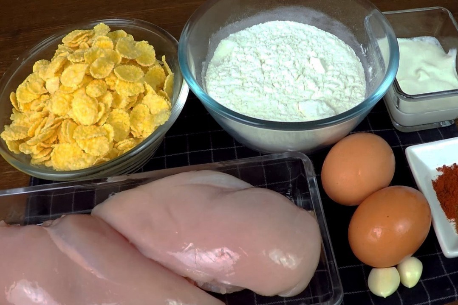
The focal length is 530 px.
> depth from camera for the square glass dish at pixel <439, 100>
40.3cm
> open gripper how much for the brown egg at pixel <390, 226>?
4.7cm
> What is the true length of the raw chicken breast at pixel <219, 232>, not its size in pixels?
13.6cm
